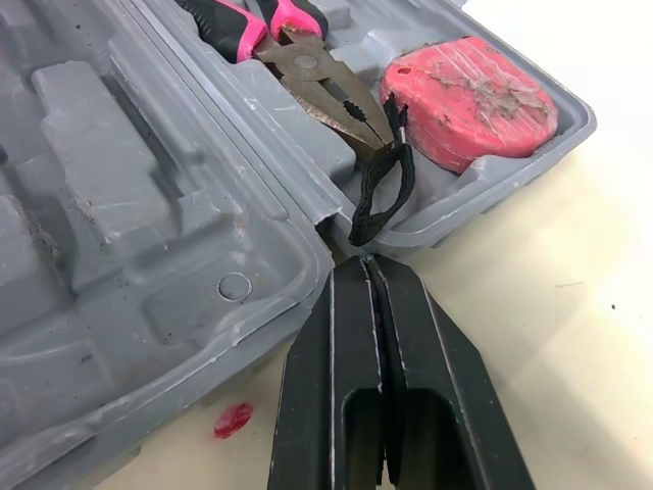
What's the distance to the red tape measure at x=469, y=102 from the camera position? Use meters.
Around 0.135 m.
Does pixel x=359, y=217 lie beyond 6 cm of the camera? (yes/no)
yes
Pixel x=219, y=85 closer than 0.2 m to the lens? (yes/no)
yes
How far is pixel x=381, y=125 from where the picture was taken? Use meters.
It's about 0.125 m away.
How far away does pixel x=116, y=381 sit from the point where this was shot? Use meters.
I'd say 0.081 m.
